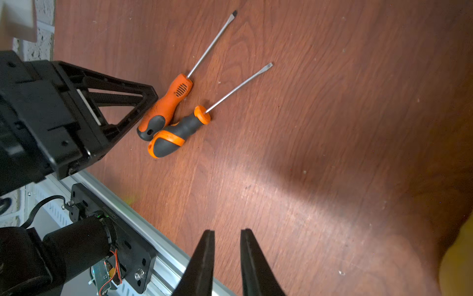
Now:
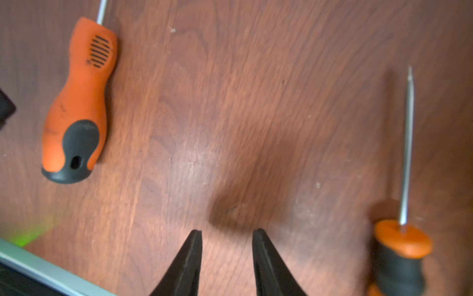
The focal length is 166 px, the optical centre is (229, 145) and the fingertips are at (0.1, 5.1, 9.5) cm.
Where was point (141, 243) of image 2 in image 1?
[193, 207]
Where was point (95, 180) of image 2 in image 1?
[172, 164]
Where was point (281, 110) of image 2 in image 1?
[278, 123]
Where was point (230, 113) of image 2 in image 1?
[248, 125]
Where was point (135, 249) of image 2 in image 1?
[189, 212]
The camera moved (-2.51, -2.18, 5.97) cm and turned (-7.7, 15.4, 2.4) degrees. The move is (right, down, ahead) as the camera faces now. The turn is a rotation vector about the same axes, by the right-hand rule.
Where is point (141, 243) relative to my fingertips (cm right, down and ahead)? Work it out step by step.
Same point in image 1: (193, 207)
Lens distortion: small
With the camera's turn undone = (193, 207) rotated by (7.7, -15.4, -2.4) degrees = (147, 190)
Shift in y = 190 − 243 = -53 px
Pixels from centre = 190 − 145 = 45 px
Depth = (focal length × move down − pixels from centre × move ahead) / shift = (166 × (-2.18) − 45 × 5.97) / (-53) = (-361.88 − 268.65) / (-53) = -630.53 / (-53) = 11.9 cm
Right of the camera ≈ -6.3 cm
Down from the camera ≈ 6.5 cm
From the fingertips = (right, down, depth) − fingertips = (-6.3, 6.5, 11.9) − (0.1, 5.1, 9.5) = (-6.4, 1.4, 2.4) cm
Would the fingertips close on that exact spot? no
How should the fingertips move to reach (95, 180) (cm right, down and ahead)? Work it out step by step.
Same point in image 1: (172, 164)
Lens distortion: small
With the camera's turn undone = (172, 164) rotated by (7.7, -15.4, -2.4) degrees = (117, 146)
Shift in y = 146 − 180 = -34 px
Pixels from centre = 146 − 145 = 1 px
Depth = (focal length × move down − pixels from centre × move ahead) / shift = (166 × (-2.18) − 1 × 5.97) / (-34) = (-361.88 − 5.97) / (-34) = -367.85 / (-34) = 10.8 cm
Right of the camera ≈ -8.7 cm
Down from the camera ≈ 2.1 cm
From the fingertips = (right, down, depth) − fingertips = (-8.7, 2.1, 10.8) − (0.1, 5.1, 9.5) = (-8.8, -3.0, 1.3) cm
Would the fingertips close on that exact spot? no
